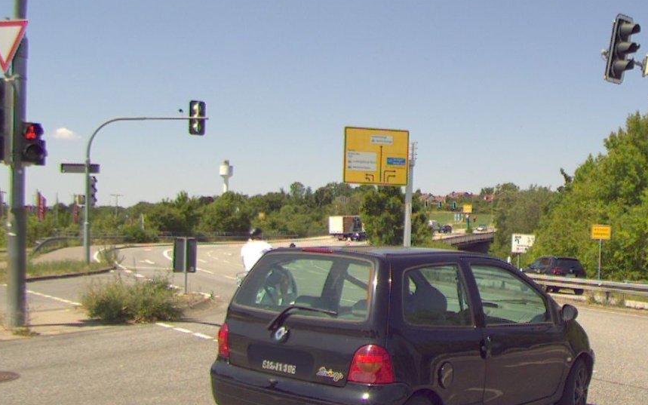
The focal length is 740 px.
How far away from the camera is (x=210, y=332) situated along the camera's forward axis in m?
4.52

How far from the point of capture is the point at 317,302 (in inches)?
168

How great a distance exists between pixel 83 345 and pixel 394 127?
3996 centimetres

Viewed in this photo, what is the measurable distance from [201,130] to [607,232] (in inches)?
781

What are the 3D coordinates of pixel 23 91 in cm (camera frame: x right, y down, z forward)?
(-434, -155, 1188)

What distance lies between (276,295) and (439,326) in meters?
1.06

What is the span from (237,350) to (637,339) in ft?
31.1

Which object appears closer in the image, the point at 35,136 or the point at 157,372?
the point at 157,372

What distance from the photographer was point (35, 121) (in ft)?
38.4

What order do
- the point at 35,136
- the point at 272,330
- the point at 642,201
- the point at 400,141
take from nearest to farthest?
the point at 272,330, the point at 35,136, the point at 642,201, the point at 400,141

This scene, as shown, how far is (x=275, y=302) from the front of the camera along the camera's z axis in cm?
485

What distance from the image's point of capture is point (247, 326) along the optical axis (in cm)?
428

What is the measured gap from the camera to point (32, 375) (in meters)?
7.58

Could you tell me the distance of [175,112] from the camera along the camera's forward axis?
32.2 meters

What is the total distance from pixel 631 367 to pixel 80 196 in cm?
2647

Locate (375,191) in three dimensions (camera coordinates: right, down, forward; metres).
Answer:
(4.24, -0.86, 59.84)

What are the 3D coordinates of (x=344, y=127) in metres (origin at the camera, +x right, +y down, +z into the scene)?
(1.45, -4.60, 48.00)

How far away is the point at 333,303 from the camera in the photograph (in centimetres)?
410

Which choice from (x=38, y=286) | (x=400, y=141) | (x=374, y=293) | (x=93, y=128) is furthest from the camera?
(x=400, y=141)

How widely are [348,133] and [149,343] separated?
38.8m

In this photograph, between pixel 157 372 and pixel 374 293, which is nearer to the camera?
pixel 374 293

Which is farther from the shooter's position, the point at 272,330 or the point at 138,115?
the point at 138,115

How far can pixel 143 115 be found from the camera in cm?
3193
